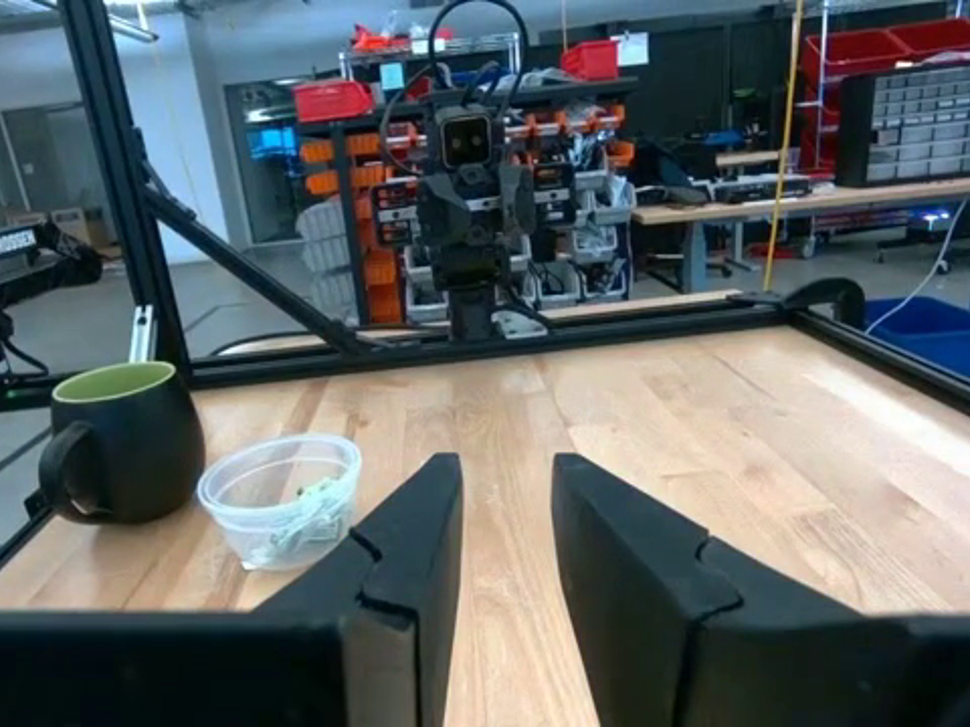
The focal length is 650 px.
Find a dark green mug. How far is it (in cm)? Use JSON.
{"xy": [120, 467], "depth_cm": 44.6}
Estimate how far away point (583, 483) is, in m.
0.09
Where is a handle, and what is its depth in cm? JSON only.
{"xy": [69, 471], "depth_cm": 42.3}
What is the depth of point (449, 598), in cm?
8.2
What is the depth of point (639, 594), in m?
0.07
